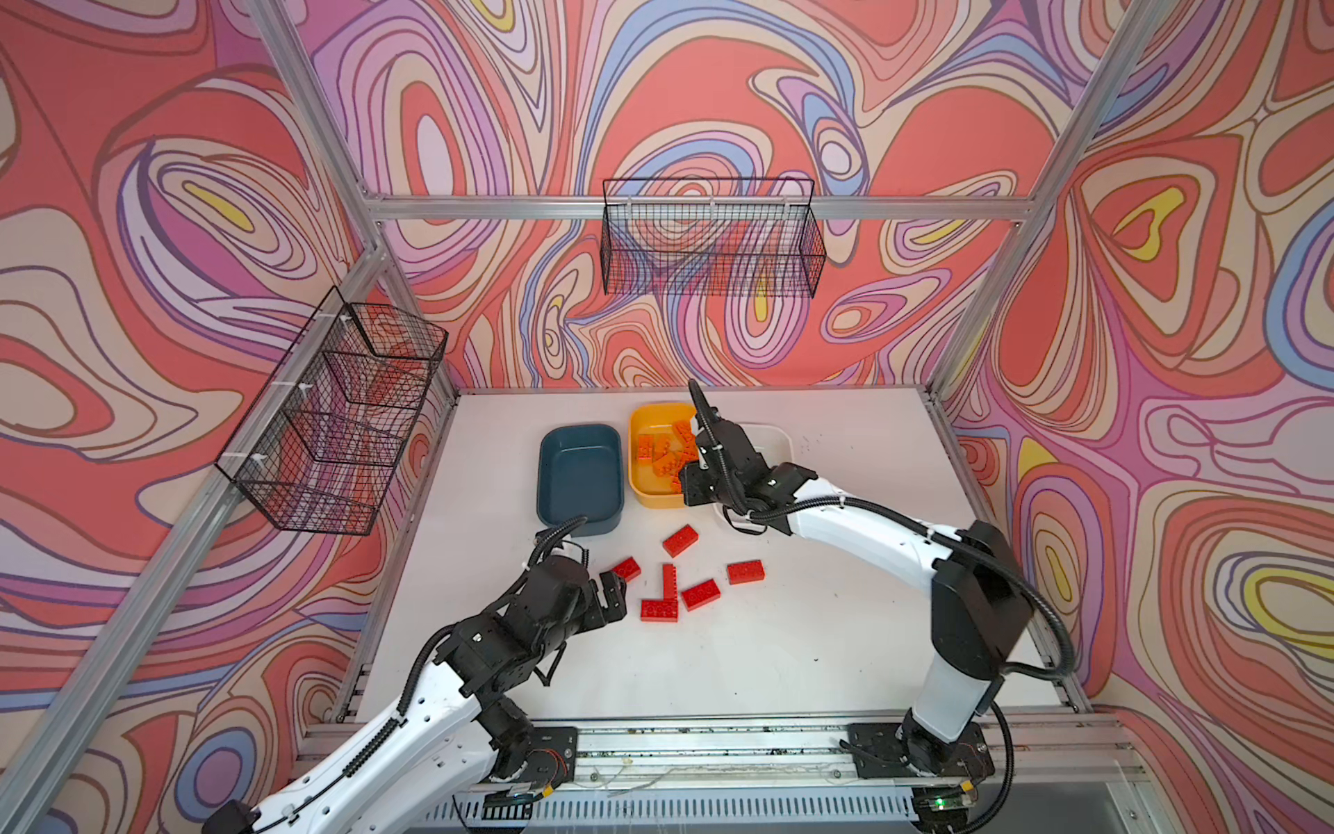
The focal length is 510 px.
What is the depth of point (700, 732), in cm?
77.9
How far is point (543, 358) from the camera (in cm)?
121.6
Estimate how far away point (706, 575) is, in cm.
92.9
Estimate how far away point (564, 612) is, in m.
0.59
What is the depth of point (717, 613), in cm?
89.1
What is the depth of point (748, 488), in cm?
66.5
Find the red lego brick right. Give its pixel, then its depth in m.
(750, 571), 0.927 m
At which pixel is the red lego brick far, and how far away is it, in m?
(677, 542), 0.971 m
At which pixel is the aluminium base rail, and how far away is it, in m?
(787, 769), 0.737 m
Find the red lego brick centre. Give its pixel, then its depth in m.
(702, 593), 0.895 m
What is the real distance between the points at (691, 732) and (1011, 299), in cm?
101.2
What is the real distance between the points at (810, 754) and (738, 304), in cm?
85.2
